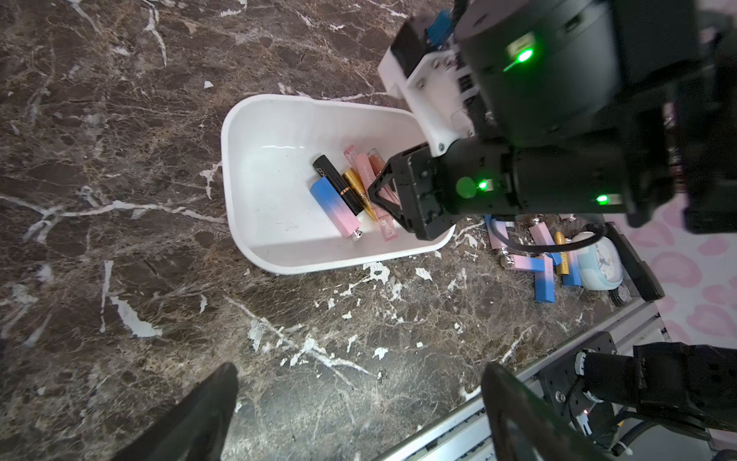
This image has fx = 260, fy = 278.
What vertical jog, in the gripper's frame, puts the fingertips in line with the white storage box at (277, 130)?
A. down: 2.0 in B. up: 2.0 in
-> B. up: 2.0 in
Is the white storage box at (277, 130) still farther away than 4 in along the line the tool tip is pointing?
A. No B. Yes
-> B. Yes
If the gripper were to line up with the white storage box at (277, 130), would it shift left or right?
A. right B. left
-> B. left
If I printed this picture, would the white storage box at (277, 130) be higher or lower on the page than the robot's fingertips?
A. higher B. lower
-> A. higher
